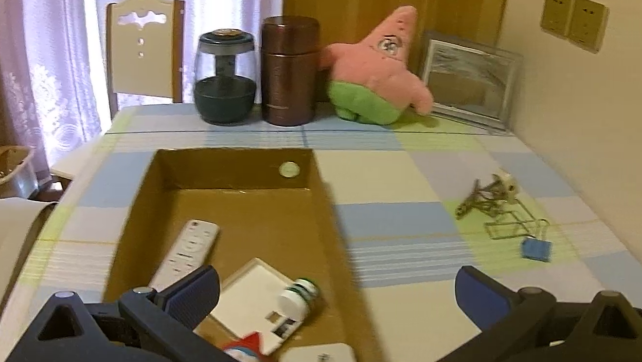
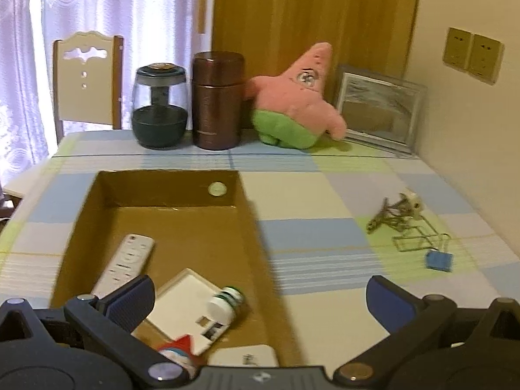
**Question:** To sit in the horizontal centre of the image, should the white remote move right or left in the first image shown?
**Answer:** right

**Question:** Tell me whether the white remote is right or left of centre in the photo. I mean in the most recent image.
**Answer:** left

